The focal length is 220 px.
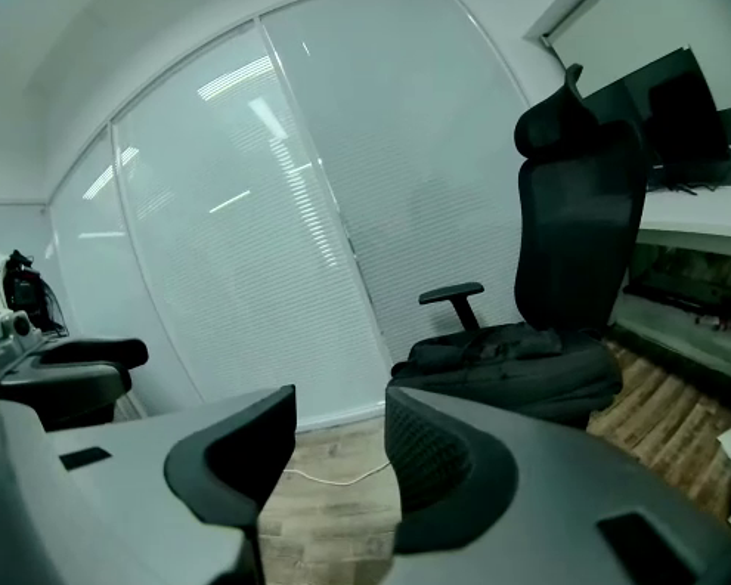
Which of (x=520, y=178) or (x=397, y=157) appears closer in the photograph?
(x=520, y=178)

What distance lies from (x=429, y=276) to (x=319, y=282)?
52.2cm

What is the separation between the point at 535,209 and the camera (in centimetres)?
61.9

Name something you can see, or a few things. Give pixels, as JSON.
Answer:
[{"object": "bag", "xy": [508, 367]}]

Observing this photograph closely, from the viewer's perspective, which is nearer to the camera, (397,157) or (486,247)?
(397,157)

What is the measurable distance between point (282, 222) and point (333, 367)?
2.535 feet

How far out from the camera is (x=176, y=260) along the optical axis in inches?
37.73

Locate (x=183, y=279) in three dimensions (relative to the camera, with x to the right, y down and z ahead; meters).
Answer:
(-0.991, -0.057, 0.985)

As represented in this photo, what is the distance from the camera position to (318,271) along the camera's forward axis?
40.36 inches

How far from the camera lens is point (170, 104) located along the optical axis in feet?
2.446

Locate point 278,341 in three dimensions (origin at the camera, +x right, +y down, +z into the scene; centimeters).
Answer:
(-44.5, 26.3, 108.9)

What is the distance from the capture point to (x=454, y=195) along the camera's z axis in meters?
0.992

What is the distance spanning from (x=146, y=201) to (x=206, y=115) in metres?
0.610

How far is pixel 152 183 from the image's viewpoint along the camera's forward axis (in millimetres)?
846

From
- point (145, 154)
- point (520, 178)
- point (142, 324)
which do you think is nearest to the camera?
point (520, 178)

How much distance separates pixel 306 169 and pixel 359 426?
1.383 metres

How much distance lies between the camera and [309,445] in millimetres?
1113

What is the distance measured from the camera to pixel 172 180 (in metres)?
0.859
